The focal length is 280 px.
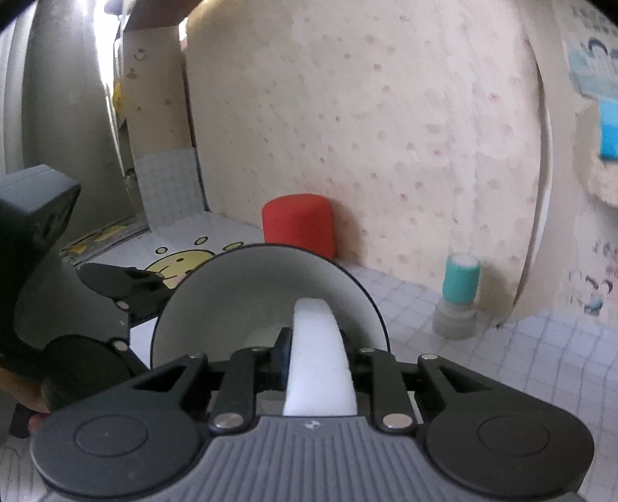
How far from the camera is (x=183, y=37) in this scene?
1.362ft

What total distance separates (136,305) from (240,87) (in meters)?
0.342

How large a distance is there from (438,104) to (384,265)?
0.174 m

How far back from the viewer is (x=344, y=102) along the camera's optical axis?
240 mm

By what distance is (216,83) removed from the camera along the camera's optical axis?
0.383 meters

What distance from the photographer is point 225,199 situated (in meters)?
0.522

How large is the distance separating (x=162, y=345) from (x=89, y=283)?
6.0 cm

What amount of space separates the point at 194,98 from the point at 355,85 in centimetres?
40.9

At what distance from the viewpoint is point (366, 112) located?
0.228 m

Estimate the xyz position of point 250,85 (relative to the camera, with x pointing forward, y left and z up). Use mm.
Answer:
(324, 79, 246)

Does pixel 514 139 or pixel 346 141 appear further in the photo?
pixel 346 141

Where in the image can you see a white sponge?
[318, 359]

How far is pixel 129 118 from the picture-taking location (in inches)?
16.70

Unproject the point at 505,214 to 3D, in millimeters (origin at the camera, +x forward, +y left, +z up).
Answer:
(174, -147, 39)

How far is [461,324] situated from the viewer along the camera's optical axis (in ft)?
0.621

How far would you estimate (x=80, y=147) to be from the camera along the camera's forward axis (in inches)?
19.88

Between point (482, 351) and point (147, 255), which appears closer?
point (482, 351)

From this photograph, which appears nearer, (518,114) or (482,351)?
(518,114)
